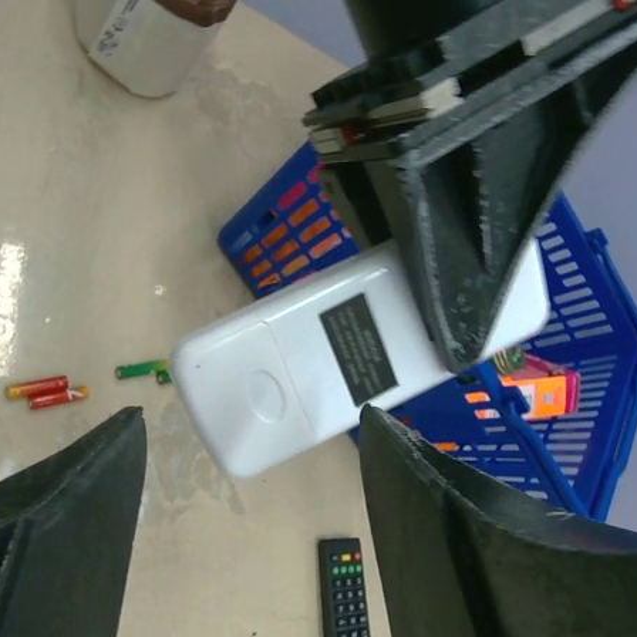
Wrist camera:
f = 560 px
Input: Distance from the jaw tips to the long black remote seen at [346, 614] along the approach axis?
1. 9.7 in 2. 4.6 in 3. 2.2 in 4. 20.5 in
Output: 3
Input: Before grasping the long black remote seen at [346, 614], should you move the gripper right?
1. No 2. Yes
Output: 2
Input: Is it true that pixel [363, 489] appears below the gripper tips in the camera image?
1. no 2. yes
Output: 2
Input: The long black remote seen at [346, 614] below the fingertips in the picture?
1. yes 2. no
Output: 1
